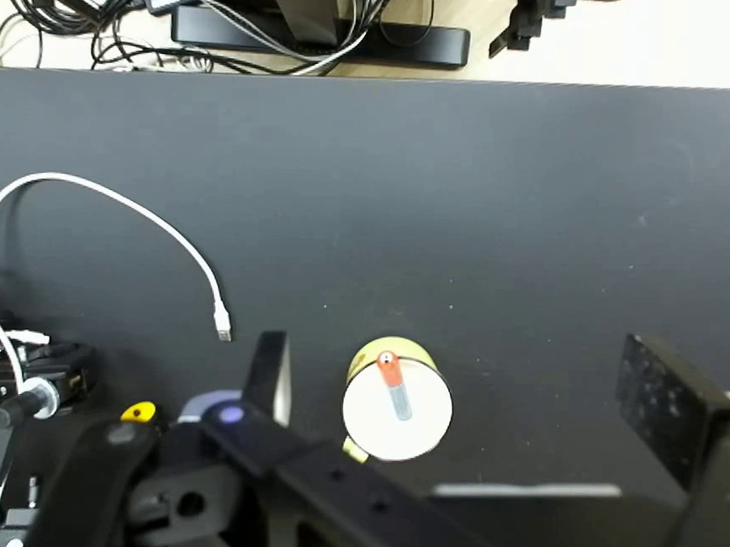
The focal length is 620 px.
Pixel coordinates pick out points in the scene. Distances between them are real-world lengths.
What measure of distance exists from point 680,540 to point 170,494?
80mm

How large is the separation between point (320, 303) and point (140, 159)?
0.707 ft

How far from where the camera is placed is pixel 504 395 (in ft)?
2.007

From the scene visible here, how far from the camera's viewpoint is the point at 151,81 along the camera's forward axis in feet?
1.838

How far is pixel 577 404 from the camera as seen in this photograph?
614 millimetres

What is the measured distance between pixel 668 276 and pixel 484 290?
17.2 cm

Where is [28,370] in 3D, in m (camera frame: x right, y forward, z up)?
(-0.284, 0.509, -0.082)

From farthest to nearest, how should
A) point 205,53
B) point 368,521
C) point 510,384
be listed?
point 205,53 > point 510,384 > point 368,521

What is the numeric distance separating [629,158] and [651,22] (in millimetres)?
1034

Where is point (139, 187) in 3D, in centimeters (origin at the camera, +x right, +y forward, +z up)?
(-21.2, 57.4, 8.1)

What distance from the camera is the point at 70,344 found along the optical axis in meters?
0.585

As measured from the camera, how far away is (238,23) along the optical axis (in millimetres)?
1282

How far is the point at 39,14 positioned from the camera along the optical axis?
1.360 m

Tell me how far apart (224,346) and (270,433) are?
1.672 feet

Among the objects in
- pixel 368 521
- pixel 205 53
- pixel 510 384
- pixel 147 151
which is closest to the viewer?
pixel 368 521

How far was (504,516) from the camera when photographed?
0.092 meters

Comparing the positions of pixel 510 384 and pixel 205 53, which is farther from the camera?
pixel 205 53

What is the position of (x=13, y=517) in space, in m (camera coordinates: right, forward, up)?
(-0.294, 0.502, -0.204)

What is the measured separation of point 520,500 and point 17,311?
0.618m

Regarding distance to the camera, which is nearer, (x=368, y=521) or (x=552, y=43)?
(x=368, y=521)

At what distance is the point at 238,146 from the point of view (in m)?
0.570

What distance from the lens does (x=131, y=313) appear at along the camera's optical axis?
0.595 metres
